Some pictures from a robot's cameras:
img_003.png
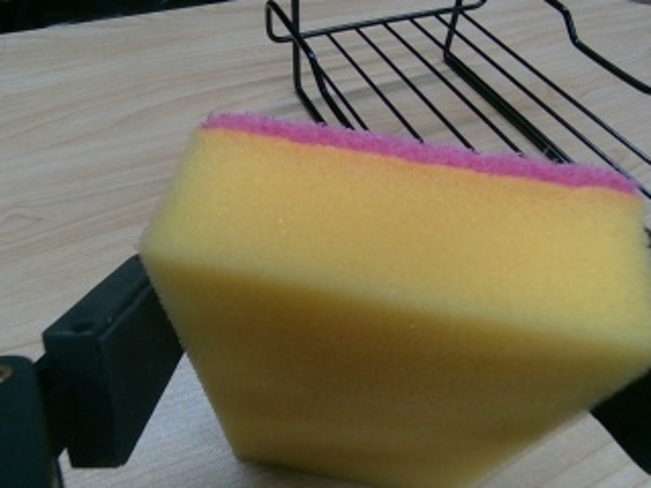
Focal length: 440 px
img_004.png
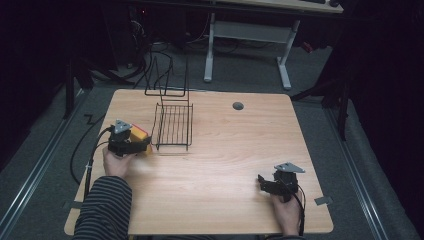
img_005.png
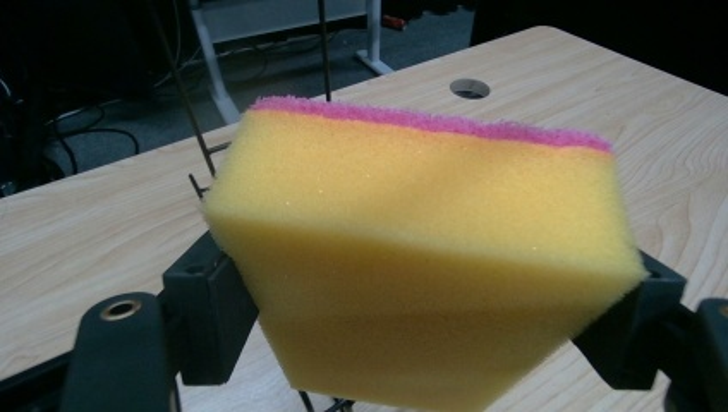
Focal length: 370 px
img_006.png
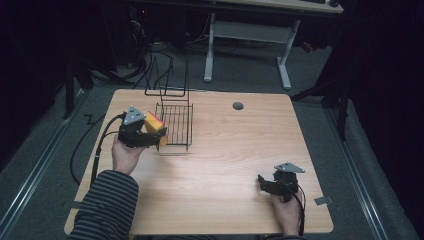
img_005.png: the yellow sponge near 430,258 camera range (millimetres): 51
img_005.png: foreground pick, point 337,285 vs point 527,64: point 337,285
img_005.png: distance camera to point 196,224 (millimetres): 311
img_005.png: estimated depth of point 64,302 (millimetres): 260
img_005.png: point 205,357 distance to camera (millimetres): 68
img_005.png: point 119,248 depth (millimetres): 293
